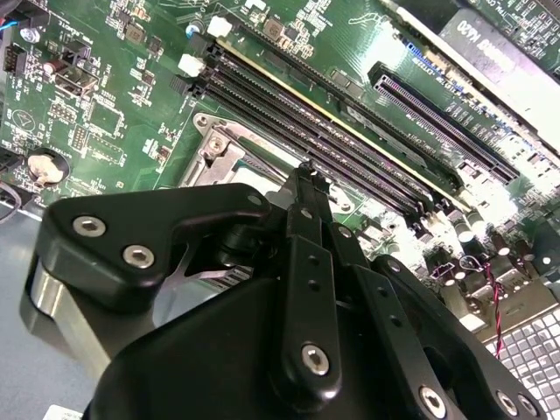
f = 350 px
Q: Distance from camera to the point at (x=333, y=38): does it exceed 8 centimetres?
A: Yes
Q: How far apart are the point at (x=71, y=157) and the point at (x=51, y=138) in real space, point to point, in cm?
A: 1.4 centimetres
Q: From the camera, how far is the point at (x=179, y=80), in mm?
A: 150 millimetres
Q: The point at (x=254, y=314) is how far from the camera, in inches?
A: 3.0 inches
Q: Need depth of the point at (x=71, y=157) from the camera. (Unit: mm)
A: 202 millimetres
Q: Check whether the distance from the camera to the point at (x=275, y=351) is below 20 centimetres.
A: Yes
